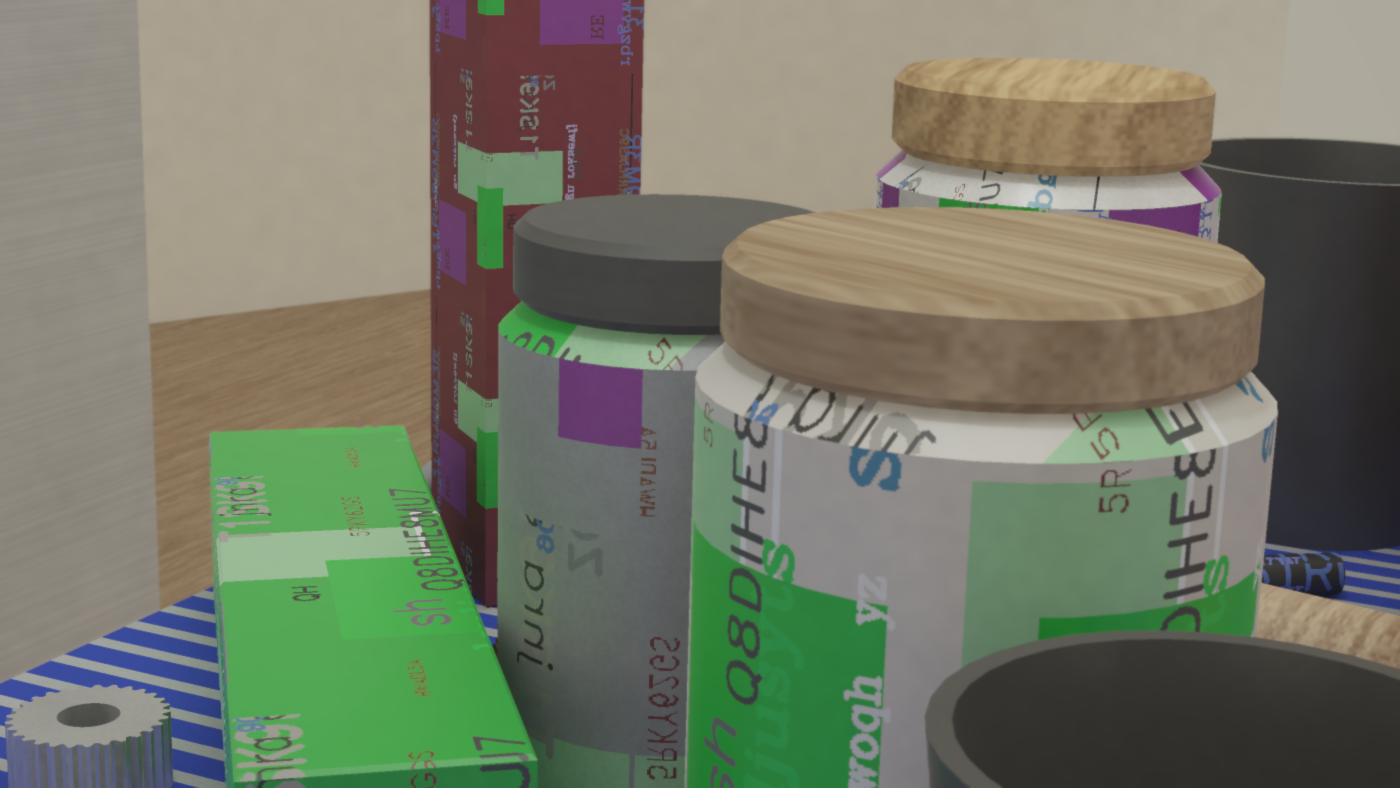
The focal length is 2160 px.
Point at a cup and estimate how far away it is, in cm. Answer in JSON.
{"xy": [1323, 327], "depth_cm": 55.1}
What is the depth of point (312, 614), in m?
0.392
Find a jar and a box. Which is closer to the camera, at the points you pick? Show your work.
Jar: at (956, 470), depth ~ 27.7 cm
Box: at (349, 622), depth ~ 38.8 cm
Depths: 27.7 < 38.8
Answer: jar
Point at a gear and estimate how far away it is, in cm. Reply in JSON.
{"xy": [90, 740], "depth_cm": 39.6}
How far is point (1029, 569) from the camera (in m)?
0.280
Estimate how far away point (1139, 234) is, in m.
0.328
